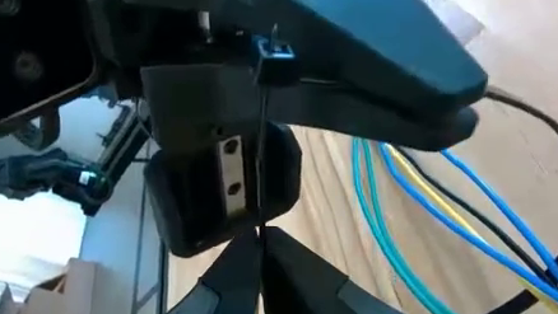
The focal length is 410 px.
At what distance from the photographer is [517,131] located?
16.5cm

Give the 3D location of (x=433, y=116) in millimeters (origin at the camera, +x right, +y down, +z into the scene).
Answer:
(25, -7, 72)

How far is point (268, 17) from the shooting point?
7.5cm

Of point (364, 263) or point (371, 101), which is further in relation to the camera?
point (364, 263)

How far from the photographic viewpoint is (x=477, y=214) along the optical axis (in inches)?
6.40

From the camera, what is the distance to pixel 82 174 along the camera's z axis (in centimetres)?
62.1

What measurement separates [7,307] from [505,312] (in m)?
3.892

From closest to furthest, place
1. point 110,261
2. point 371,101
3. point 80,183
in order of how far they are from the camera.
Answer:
point 371,101
point 80,183
point 110,261

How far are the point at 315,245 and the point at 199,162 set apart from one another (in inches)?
3.87

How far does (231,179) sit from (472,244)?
0.093 metres

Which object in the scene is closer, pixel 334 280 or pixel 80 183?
pixel 334 280

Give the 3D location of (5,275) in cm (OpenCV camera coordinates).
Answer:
(-238.2, 103.0, 329.6)

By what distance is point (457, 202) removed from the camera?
0.559 ft

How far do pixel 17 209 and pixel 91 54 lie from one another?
430.5cm

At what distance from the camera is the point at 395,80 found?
2.74 inches

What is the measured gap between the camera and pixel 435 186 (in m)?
0.182

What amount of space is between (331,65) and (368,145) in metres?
0.157

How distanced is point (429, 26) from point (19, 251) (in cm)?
422.0

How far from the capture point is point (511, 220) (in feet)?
0.499

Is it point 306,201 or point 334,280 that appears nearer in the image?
point 334,280

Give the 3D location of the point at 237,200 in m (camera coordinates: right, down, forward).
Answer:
(-0.017, 0.018, 0.166)

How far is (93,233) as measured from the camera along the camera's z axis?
3946 mm

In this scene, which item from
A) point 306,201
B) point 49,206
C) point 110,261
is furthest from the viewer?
point 49,206
